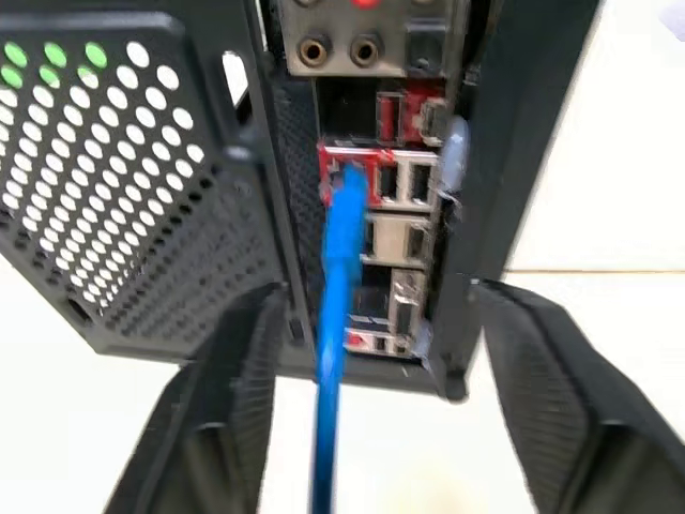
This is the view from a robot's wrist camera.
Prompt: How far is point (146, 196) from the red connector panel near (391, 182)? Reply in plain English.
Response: About 8 cm.

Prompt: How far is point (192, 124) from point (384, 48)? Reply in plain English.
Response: About 5 cm.

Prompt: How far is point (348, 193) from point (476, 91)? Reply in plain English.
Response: About 4 cm.

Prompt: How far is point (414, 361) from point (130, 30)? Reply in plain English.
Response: About 16 cm.

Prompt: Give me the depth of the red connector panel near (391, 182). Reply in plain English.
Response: Approximately 13 cm.

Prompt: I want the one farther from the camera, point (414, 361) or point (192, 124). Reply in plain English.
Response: Point (414, 361) is farther.

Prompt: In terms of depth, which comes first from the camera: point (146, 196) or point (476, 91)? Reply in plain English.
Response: It looks like point (476, 91) is nearer.

